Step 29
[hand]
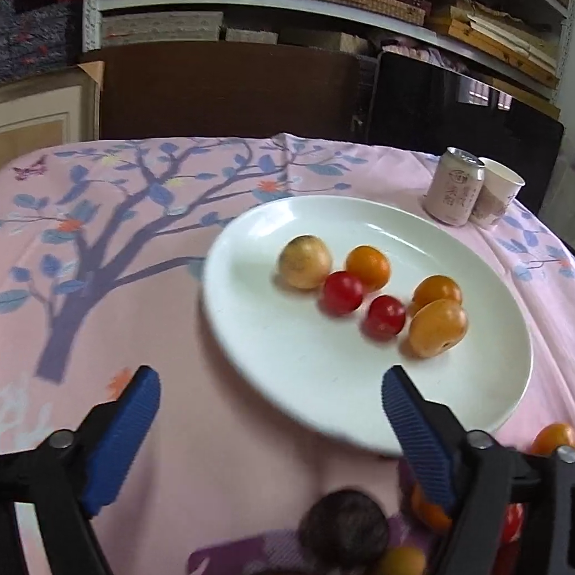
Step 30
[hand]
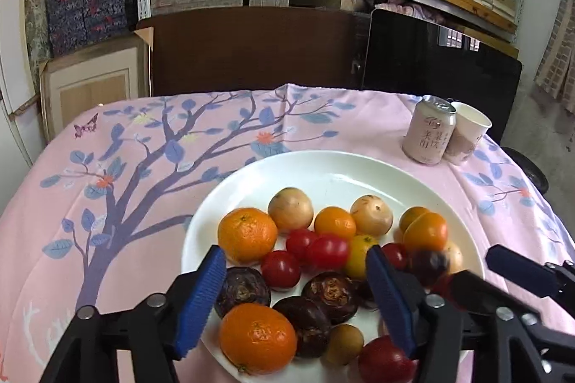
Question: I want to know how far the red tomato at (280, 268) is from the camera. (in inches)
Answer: 6.9 inches

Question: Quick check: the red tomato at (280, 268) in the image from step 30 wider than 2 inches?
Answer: No

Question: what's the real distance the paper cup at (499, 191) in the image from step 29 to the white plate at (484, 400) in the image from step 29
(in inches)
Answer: 11.9 inches

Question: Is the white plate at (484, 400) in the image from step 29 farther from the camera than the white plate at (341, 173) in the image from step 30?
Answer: No

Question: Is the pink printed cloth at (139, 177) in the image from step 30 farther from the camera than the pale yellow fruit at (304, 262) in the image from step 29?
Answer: Yes

